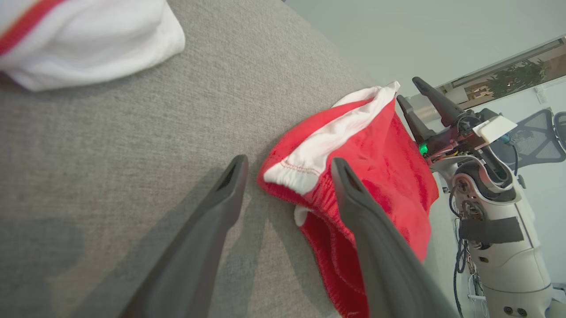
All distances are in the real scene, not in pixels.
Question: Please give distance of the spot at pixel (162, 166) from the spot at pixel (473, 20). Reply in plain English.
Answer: Around 958 mm, point to point.

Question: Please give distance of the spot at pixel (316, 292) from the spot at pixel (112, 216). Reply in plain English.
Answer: Around 115 mm, point to point.

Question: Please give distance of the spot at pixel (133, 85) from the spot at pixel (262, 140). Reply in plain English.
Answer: Around 67 mm, point to point.

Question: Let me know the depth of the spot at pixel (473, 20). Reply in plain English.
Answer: The camera is 642 mm from the spot at pixel (473, 20).

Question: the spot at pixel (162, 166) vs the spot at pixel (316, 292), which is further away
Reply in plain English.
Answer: The farther one is the spot at pixel (316, 292).

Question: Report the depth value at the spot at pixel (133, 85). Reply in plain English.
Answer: 86 mm.

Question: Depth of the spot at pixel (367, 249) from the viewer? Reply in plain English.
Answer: Somewhere near 68 mm.

